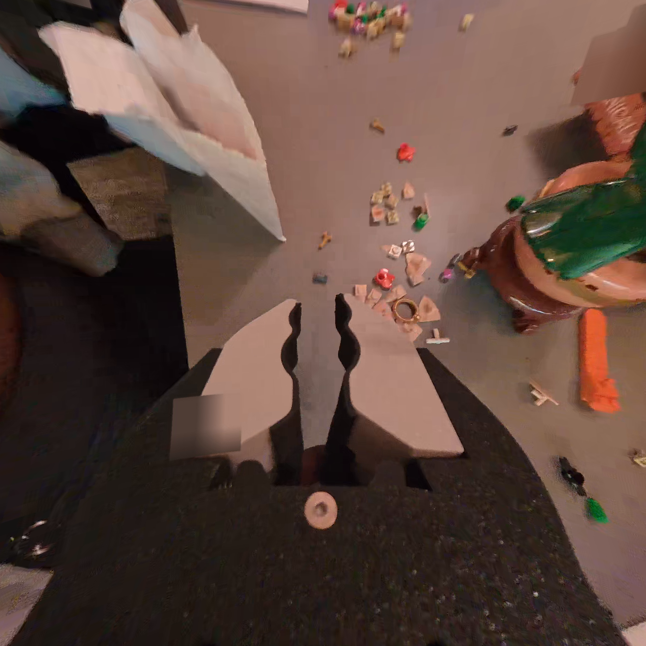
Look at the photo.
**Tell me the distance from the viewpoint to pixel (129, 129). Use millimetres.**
About 147 millimetres from the camera.

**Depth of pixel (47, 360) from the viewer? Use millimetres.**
About 211 millimetres.

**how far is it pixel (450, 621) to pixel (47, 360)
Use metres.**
It's about 0.289 metres.

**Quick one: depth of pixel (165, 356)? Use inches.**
Around 11.7 inches.

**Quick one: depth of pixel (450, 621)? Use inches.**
Maybe 1.5 inches.

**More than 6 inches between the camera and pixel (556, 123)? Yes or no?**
yes

